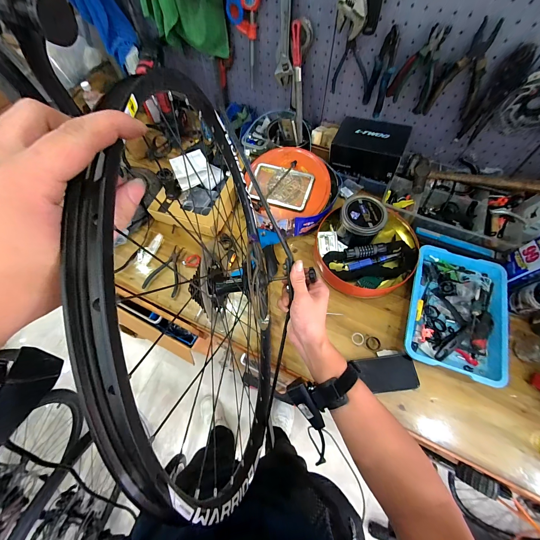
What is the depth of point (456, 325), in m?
0.611
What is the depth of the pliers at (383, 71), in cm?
64.4
